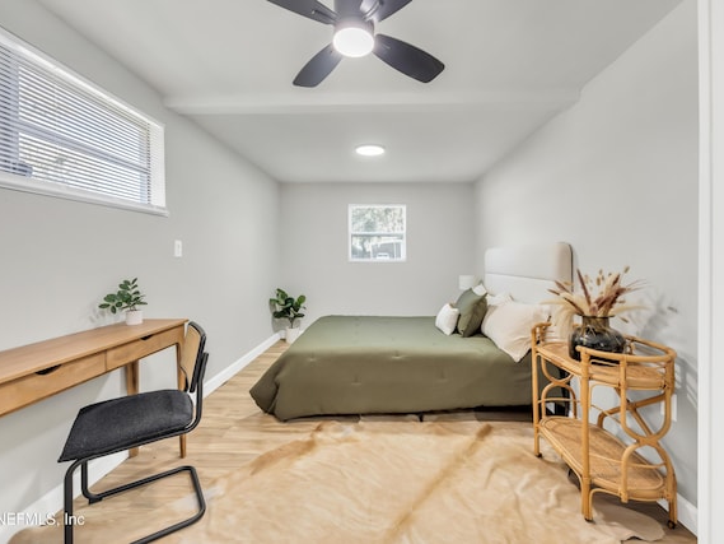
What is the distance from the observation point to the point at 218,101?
242cm

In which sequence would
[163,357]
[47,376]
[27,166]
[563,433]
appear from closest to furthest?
[47,376] < [27,166] < [563,433] < [163,357]

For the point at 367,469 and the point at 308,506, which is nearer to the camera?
the point at 308,506

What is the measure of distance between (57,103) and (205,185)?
1.34m

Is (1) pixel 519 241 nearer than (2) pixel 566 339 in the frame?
No

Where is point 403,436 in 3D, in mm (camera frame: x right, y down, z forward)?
(282, 1120, 2246)

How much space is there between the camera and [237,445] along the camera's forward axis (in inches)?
83.4

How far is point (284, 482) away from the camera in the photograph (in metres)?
1.76

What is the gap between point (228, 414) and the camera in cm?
253

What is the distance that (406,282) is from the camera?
16.9ft

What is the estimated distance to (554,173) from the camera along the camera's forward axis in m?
2.77

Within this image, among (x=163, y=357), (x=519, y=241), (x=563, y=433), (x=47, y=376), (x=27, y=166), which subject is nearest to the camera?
(x=47, y=376)

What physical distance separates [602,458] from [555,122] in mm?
2441

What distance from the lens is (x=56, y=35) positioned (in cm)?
160

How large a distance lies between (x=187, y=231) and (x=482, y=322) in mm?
2663

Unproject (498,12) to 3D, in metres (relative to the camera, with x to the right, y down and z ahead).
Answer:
(0.67, -1.28, 1.63)

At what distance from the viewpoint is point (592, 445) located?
1.77 meters

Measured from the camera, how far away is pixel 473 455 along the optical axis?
2031mm

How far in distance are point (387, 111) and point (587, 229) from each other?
167 cm

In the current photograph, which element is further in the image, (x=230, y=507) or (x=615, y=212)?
(x=615, y=212)

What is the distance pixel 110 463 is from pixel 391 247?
4144mm

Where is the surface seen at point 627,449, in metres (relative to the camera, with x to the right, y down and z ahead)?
(1.17, 0.78, 1.48)

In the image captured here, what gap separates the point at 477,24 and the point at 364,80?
0.77 meters
